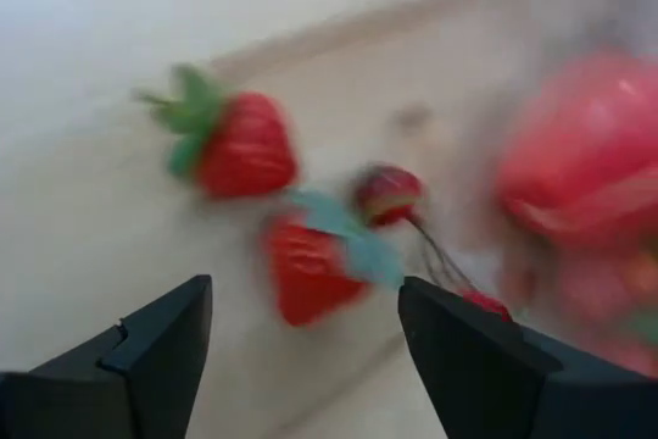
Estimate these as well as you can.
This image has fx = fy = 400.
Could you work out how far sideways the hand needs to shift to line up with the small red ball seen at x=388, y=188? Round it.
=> right: 3 centimeters
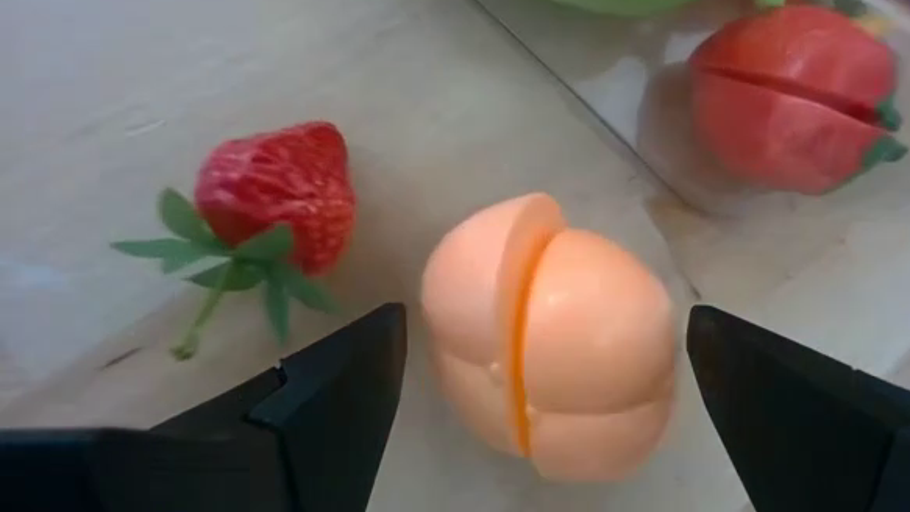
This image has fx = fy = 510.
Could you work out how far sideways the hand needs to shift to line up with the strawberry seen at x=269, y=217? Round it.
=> left: 5 centimeters
